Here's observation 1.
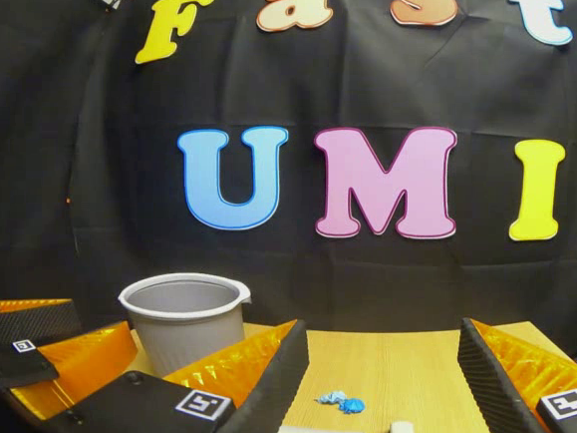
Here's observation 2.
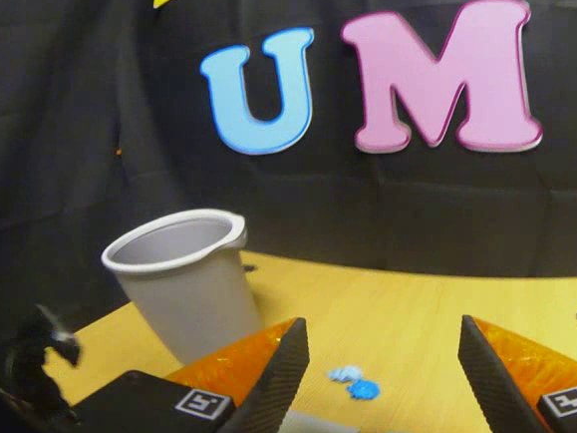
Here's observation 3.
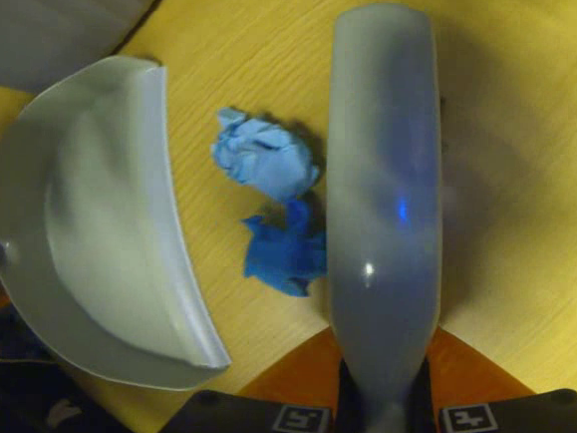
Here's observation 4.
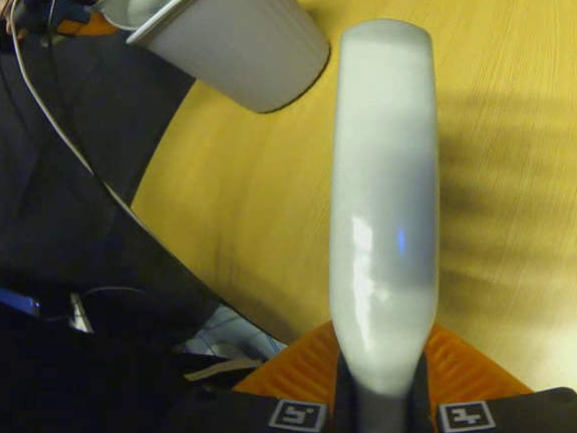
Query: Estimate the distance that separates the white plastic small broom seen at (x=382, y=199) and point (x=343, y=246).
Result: approximately 2cm
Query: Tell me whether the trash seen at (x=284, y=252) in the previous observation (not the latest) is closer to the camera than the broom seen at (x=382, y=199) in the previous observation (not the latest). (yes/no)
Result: no
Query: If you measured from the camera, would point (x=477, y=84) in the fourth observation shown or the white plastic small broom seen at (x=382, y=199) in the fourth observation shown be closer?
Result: the white plastic small broom seen at (x=382, y=199) in the fourth observation shown
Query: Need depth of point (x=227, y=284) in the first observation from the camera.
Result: approximately 57cm
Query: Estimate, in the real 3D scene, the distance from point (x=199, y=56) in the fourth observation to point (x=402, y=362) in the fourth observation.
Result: approximately 39cm
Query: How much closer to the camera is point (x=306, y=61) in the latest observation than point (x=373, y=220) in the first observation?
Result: 36cm
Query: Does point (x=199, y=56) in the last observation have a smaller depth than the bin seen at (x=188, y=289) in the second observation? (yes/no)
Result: yes
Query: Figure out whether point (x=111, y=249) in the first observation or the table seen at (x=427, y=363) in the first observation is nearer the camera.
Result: the table seen at (x=427, y=363) in the first observation
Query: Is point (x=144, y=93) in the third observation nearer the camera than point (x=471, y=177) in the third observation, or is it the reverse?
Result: point (x=471, y=177) in the third observation
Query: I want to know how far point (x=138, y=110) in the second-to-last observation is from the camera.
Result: approximately 16cm
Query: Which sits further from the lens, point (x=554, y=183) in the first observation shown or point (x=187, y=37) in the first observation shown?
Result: point (x=187, y=37) in the first observation shown
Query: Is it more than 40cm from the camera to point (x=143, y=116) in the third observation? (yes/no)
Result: no
